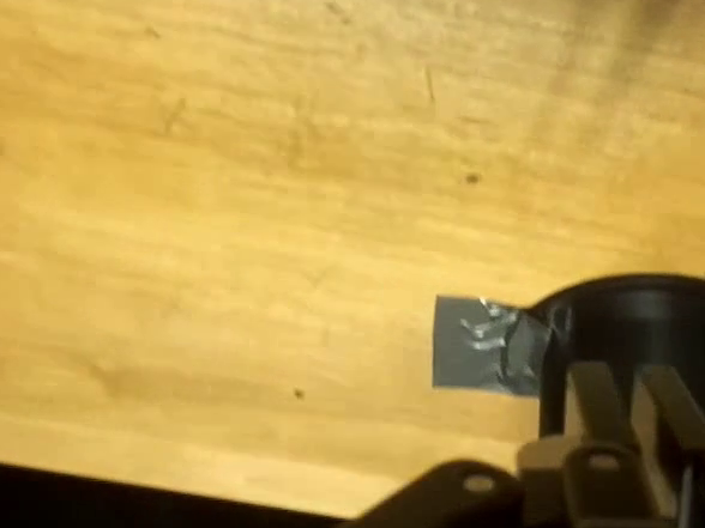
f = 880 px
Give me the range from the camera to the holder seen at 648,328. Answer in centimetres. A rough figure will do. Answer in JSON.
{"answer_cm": 30}
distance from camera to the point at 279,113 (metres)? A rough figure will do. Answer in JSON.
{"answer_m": 0.26}
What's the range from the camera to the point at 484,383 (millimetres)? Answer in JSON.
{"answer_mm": 377}
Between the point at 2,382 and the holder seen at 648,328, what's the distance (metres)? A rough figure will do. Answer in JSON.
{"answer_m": 0.30}
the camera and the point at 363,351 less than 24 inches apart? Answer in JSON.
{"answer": true}
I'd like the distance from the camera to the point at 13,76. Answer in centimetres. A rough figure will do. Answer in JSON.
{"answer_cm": 27}
